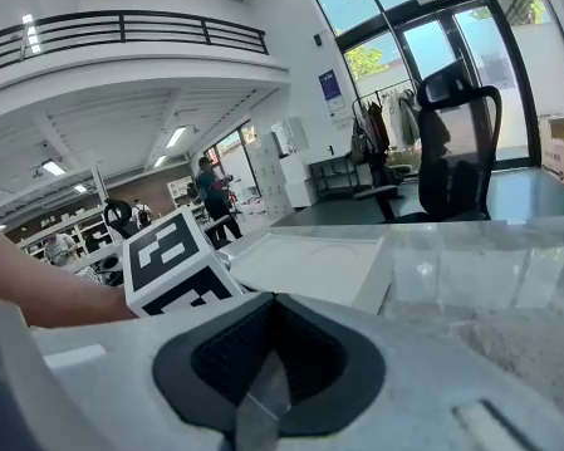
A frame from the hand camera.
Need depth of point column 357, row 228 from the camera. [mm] approximately 489 mm
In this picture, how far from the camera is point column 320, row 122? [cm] approximately 296.1 cm
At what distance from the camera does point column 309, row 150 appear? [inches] approximately 129.8 in
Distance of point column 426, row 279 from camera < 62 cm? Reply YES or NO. YES
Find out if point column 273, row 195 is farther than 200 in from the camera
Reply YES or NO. NO
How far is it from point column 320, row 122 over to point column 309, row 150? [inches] approximately 21.4 in
